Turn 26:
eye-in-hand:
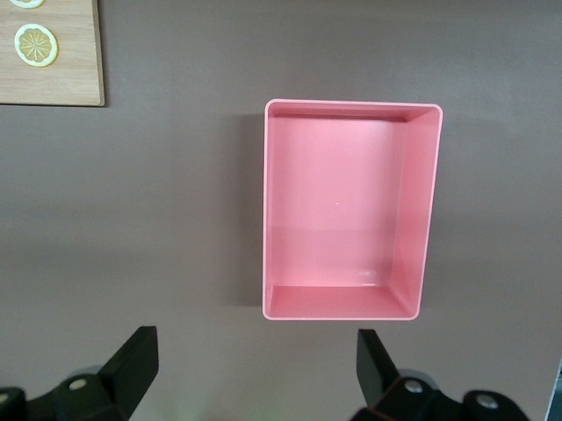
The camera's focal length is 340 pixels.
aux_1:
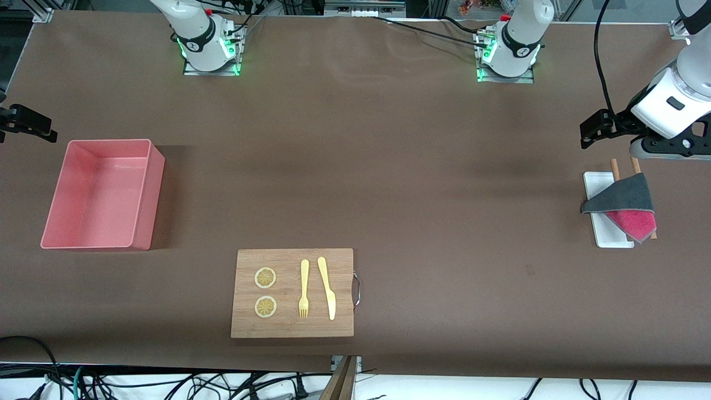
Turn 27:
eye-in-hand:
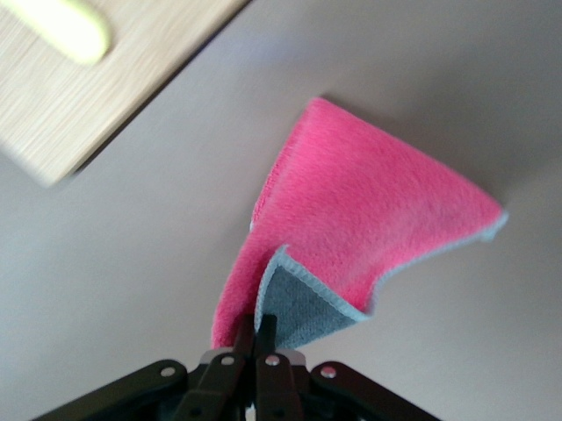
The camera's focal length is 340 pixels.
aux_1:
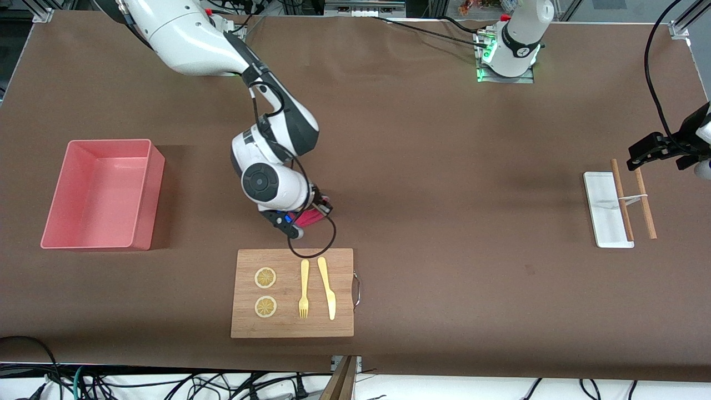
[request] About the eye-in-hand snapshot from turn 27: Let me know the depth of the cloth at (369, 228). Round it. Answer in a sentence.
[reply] The camera depth at the cloth at (369, 228) is 21 cm.
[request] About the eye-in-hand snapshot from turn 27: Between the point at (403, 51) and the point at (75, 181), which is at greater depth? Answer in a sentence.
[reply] Ranking the point at (403, 51) and the point at (75, 181) by depth, the farther comes out as the point at (75, 181).
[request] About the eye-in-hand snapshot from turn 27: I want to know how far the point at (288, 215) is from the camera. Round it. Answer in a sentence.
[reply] The point at (288, 215) lies at roughly 20 cm from the camera.
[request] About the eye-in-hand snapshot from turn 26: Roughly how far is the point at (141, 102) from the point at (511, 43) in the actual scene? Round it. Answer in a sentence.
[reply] The point at (141, 102) and the point at (511, 43) sit about 59 cm from each other.
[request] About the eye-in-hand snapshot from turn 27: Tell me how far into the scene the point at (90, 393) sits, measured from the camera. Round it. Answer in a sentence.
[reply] The estimated depth of the point at (90, 393) from the camera is 10 cm.
